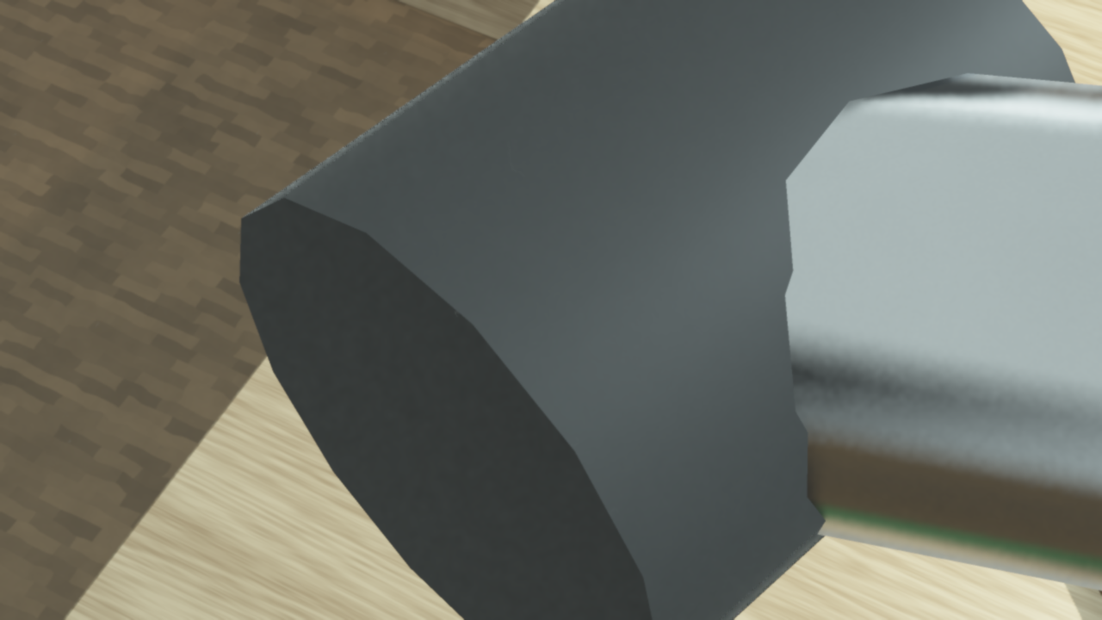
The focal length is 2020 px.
Operator: How far into the scene is the point at (390, 195), counting from the camera? A rough figure will do. Tell me briefly.
Robot: 31 cm.
Operator: Depth to the point at (597, 22), please. A rough figure will do. Tell me briefly.
Robot: Roughly 33 cm.
Operator: Given the point at (702, 85) and the point at (29, 352), return the one farther from the camera. Answer in a sentence.
Robot: The point at (29, 352) is further.
